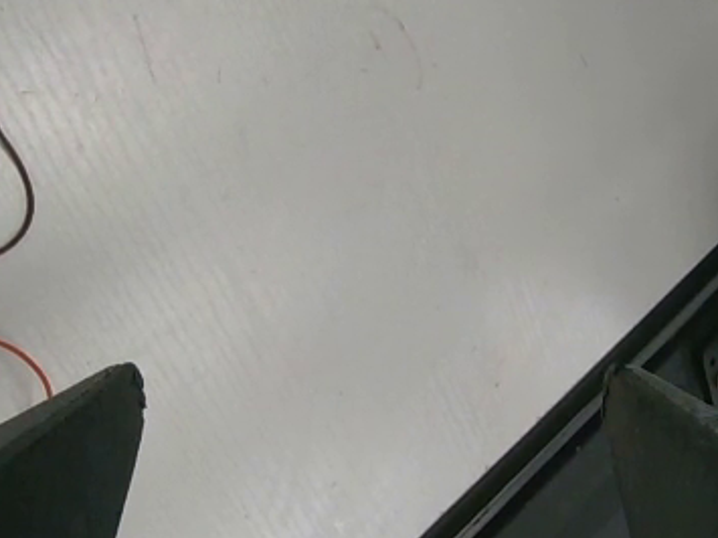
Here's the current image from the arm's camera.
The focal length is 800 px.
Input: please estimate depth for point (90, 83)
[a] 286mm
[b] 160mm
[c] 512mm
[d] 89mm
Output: a
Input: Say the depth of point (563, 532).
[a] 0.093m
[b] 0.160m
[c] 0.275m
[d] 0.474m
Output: d
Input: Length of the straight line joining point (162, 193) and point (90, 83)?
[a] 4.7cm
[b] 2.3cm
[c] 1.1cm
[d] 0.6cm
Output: a
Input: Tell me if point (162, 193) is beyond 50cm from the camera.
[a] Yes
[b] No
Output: b
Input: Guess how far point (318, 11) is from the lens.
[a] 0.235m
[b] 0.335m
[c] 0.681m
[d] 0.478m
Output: b
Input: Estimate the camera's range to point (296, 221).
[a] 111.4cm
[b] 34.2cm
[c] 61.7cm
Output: b
